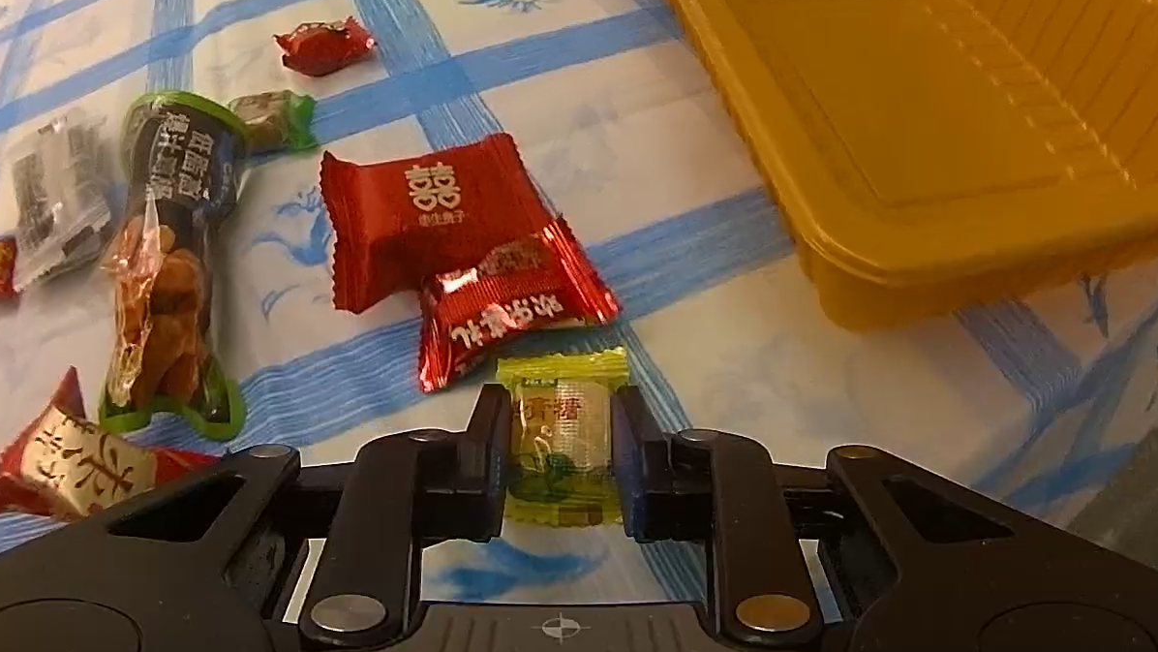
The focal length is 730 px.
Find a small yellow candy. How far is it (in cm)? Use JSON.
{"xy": [562, 450], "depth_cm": 13.1}
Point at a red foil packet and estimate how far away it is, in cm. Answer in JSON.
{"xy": [514, 317], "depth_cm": 17.9}
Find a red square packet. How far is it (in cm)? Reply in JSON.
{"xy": [422, 220], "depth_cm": 18.8}
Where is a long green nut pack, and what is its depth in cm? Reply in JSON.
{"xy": [170, 238], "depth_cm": 18.3}
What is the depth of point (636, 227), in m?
0.218
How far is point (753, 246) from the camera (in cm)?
21.0
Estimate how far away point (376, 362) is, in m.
0.188
